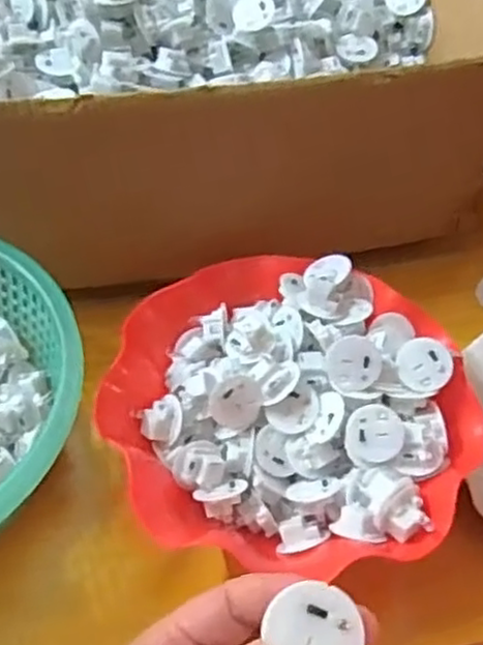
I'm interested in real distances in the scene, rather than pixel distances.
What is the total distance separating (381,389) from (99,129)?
23.8 centimetres

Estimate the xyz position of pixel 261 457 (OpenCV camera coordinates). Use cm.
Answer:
(1.2, 8.3, 43.0)

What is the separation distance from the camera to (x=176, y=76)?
586mm

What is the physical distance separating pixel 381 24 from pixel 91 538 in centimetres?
47.9

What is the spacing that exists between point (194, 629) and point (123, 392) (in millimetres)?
205

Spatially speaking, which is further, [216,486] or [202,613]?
[216,486]

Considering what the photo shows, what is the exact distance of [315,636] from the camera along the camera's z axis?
222 millimetres

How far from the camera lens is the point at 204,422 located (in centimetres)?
45.0

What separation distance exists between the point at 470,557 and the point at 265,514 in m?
0.136

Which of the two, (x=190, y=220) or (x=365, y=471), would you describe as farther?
(x=190, y=220)

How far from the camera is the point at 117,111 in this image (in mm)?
453

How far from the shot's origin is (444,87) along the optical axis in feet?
1.631

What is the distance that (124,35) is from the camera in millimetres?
598

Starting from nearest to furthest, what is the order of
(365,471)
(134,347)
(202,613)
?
(202,613)
(365,471)
(134,347)

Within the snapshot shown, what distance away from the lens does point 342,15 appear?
24.06 inches

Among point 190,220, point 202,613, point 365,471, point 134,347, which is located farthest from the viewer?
point 190,220

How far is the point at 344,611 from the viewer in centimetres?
22.6

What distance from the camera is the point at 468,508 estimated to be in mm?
443

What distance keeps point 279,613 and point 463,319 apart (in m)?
0.493

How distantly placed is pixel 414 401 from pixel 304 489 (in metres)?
0.085

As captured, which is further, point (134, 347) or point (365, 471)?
point (134, 347)

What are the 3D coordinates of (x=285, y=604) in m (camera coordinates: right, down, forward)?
(0.015, 0.092, 0.225)

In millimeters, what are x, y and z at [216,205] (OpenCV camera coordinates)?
(-19, -85, 548)
